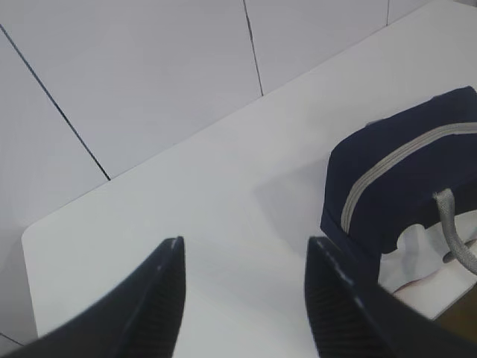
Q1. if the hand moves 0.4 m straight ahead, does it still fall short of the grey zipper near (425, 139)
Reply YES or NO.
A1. NO

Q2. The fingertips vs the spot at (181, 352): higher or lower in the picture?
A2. higher

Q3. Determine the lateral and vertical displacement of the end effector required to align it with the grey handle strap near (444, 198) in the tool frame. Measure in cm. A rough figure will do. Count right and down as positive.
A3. [+20, +9]

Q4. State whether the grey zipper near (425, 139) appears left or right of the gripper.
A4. right

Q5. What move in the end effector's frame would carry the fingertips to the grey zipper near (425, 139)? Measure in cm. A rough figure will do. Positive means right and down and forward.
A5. [+19, +4, +27]

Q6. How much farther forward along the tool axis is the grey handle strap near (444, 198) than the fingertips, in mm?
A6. 226

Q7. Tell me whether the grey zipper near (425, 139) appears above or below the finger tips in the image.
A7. above

